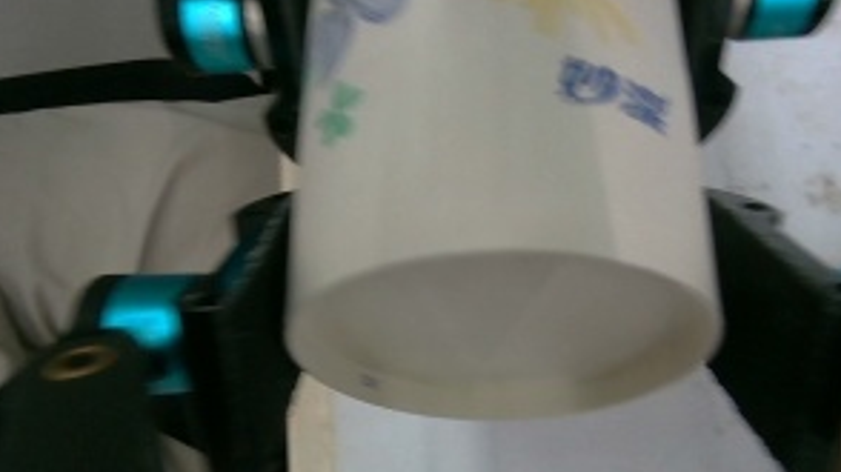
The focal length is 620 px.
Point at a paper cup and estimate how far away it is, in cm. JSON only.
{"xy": [502, 270], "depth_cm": 6.2}
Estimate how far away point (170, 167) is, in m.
0.39
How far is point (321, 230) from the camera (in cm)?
6.8
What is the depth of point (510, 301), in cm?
6.8
